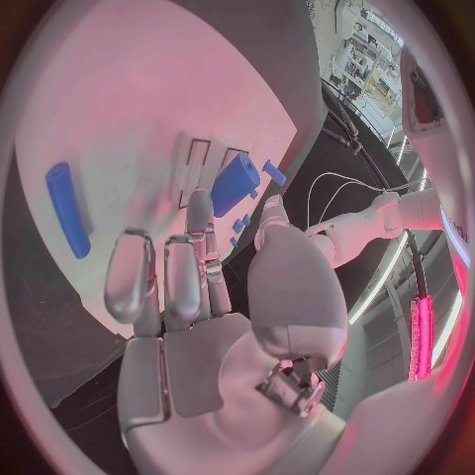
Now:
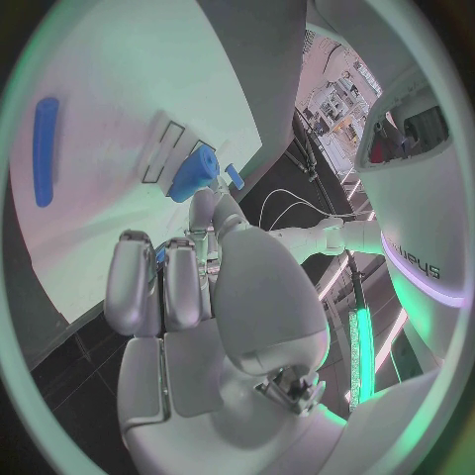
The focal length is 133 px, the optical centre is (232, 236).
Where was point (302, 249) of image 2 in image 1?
[359, 237]
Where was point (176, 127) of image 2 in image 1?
[201, 143]
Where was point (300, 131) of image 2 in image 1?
[332, 101]
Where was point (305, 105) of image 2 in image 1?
[329, 72]
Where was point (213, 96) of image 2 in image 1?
[231, 97]
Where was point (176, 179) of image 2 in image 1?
[213, 195]
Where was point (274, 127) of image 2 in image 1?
[305, 107]
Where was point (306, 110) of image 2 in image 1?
[332, 77]
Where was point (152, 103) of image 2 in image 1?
[168, 129]
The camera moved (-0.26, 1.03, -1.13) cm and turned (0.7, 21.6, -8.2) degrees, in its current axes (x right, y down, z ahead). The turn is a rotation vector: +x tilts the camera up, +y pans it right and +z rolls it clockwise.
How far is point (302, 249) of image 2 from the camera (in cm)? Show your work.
Match in image 1: (359, 237)
Lens distortion: too large to triangulate
Depth by eye ~ 39.2 cm
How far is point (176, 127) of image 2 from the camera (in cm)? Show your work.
Match in image 1: (201, 143)
Lens distortion: too large to triangulate
Depth by eye ~ 9.3 cm
